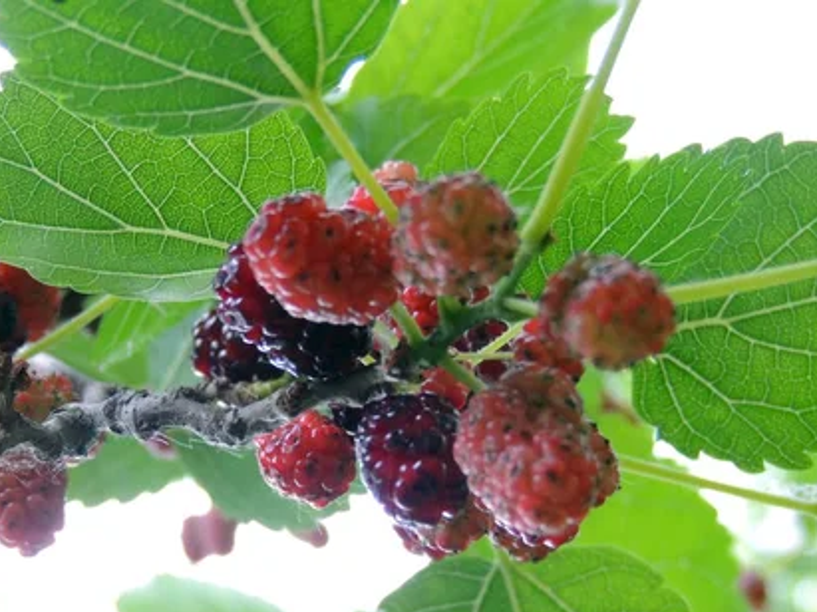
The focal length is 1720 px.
[INFO] est. distance the cluster of mulberries at x=438, y=418 to the leaf stem at x=712, y=485: 6.1 centimeters
[INFO] depth margin the pale green leaf at x=106, y=191 over the unripe red mulberry at x=323, y=259: 3.0 centimeters
[INFO] camera range to the cluster of mulberries at x=438, y=418: 19.6 centimeters
[INFO] farther one between the leaf stem at x=712, y=485 and the spot at pixel x=718, y=191: the leaf stem at x=712, y=485
